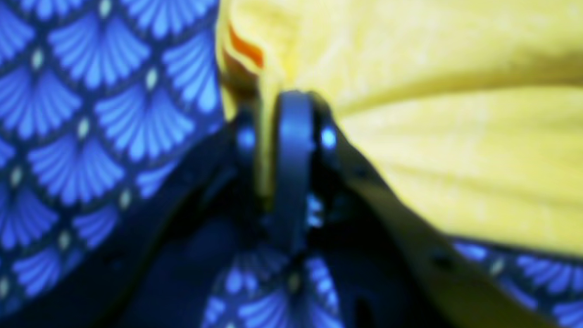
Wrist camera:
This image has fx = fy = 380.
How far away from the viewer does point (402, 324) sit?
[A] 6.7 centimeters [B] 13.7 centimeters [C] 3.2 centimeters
A
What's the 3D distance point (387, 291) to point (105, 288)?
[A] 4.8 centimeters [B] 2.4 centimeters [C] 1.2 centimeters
A
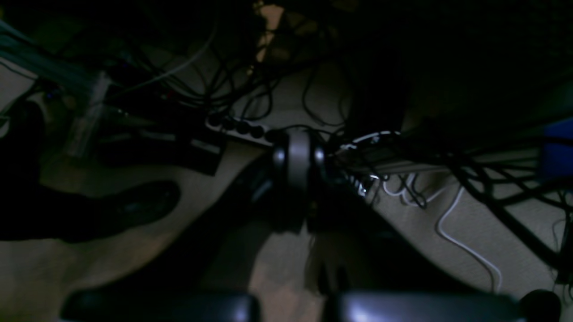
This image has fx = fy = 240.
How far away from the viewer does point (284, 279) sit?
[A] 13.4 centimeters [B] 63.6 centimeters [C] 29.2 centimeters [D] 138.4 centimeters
B
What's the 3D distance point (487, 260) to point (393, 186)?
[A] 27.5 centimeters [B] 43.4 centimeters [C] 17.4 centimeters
A
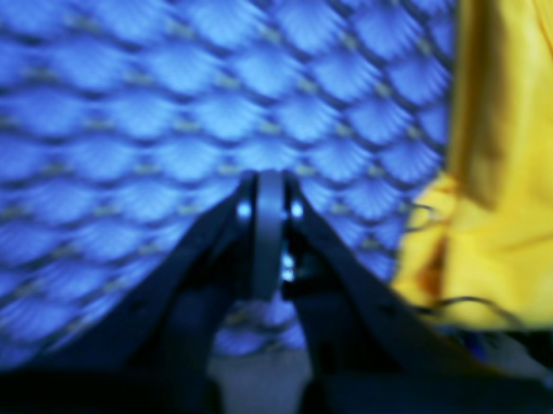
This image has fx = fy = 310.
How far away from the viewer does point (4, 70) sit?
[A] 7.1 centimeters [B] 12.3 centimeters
B
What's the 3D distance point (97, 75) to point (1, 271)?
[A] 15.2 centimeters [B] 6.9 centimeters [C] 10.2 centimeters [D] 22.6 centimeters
C
